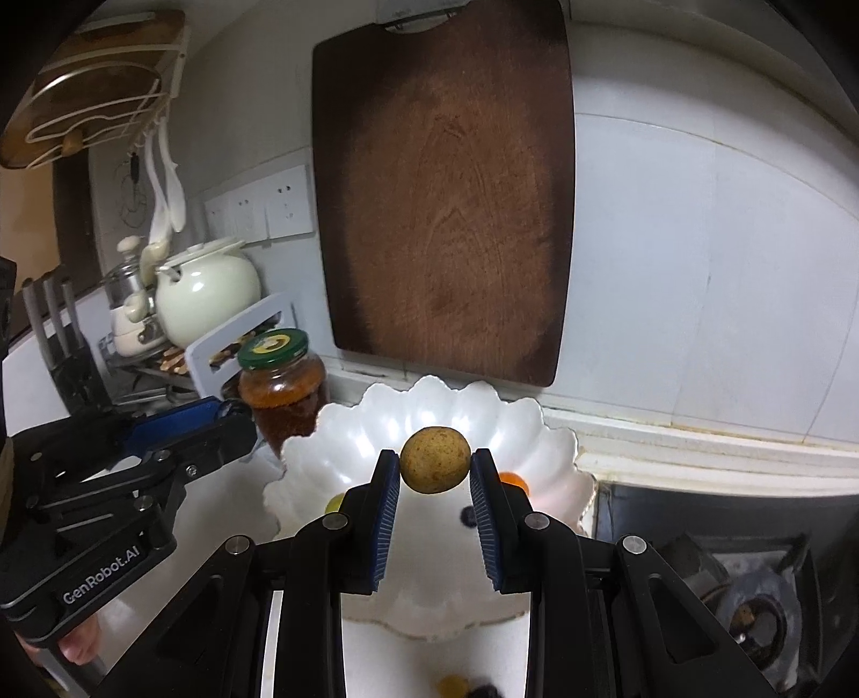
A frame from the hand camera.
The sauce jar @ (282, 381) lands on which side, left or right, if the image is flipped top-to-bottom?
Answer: left
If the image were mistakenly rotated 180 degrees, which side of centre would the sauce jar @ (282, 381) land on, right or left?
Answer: right
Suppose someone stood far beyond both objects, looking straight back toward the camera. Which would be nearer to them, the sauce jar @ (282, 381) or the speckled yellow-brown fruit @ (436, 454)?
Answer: the sauce jar
